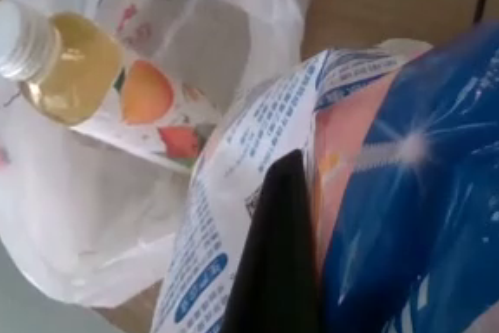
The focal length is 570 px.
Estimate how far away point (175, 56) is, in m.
0.453
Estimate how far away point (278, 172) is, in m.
0.109
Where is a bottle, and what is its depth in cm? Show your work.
Location: (90, 85)
Opposite edges: (66, 124), (118, 44)
Size in the image = sqrt((118 - 66)^2 + (124 - 44)^2) = 95 px
Actual size ≈ 5.7 cm
Distance = focal length * actual size / size in the image = 570 * 5.7 / 95 = 34.2 cm
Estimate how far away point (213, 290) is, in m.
0.126
